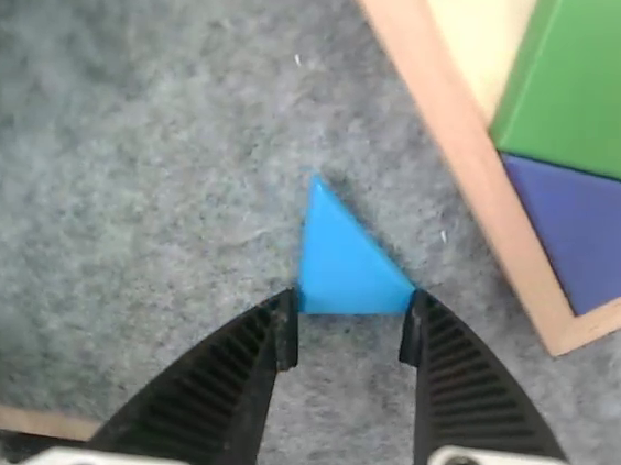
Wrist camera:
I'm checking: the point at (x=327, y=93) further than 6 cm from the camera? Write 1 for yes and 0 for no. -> 1
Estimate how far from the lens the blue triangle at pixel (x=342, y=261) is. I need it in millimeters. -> 117 mm
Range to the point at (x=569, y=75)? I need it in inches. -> 3.8 in
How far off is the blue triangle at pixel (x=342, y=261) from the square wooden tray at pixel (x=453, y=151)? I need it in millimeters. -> 35 mm
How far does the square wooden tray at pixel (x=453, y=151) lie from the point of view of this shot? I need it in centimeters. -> 10.5 cm
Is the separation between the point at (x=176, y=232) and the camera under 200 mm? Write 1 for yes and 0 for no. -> 1
